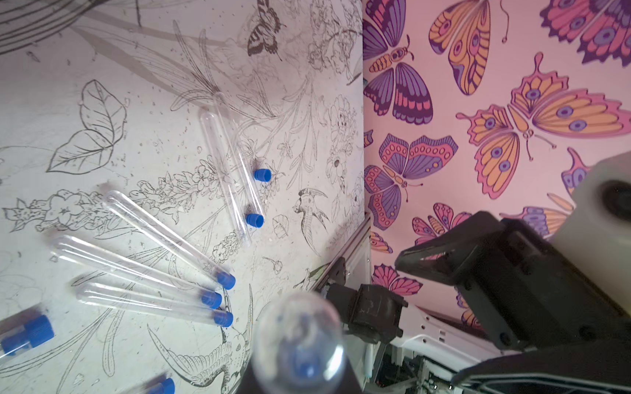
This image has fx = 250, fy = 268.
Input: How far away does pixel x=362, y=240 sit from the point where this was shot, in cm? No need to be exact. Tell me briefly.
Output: Depth: 72 centimeters.
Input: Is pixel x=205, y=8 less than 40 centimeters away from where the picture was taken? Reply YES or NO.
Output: YES
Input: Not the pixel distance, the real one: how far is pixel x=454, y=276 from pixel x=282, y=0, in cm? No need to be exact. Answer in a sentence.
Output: They're about 37 centimeters apart.
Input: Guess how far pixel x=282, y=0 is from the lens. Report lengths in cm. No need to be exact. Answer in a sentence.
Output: It's about 33 centimeters away.
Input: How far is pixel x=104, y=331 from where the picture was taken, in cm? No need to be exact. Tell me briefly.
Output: Close to 19 centimeters.
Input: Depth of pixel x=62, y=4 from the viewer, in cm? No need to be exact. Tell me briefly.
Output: Close to 15 centimeters.
